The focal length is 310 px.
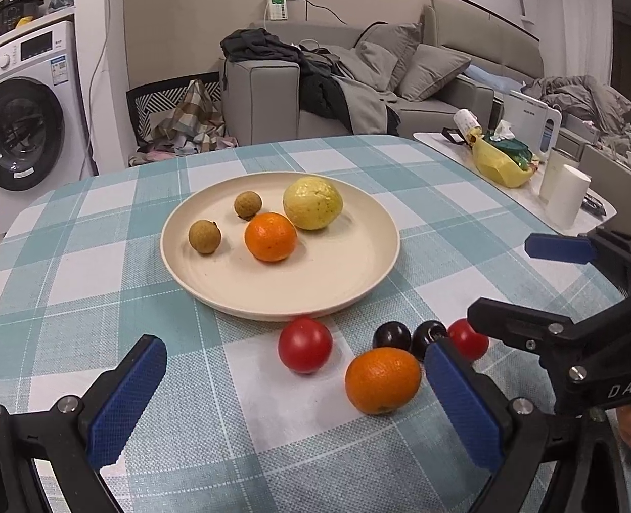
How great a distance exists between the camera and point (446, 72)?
159.9 cm

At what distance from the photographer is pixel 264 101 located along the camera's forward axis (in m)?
1.27

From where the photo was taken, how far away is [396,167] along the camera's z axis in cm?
51.0

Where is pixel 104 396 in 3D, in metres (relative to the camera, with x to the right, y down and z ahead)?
(-0.059, 0.041, 0.067)

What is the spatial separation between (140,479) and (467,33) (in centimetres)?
338.0

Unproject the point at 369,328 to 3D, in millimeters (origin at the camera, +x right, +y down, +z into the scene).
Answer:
(45, 59, 248)

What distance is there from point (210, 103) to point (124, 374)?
2.34 metres

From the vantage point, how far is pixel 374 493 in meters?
0.14

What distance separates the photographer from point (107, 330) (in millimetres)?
219

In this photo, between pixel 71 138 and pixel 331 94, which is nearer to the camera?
pixel 71 138

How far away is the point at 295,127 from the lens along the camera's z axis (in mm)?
1422

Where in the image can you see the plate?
(329, 295)

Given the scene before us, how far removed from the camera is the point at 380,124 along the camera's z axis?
4.675 ft

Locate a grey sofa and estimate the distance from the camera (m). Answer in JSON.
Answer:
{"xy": [432, 115], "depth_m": 1.556}

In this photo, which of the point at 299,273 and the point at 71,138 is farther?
the point at 71,138

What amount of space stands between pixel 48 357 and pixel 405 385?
0.925 ft

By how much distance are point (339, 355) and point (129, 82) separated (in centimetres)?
230.9

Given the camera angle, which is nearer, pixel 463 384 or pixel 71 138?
pixel 463 384

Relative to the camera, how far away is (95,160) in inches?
45.09
